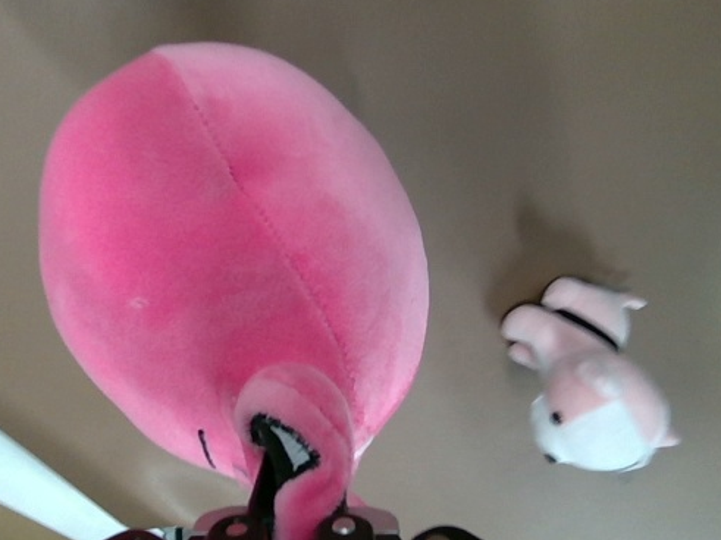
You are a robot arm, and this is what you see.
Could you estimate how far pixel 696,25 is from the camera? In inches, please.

18.1 inches

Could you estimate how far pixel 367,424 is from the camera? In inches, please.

6.2 inches

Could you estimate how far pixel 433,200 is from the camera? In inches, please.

19.3 inches

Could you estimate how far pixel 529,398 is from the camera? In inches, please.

28.0 inches

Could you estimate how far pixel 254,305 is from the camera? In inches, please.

5.8 inches

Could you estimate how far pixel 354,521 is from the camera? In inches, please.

4.7 inches

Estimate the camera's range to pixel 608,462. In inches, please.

20.0 inches

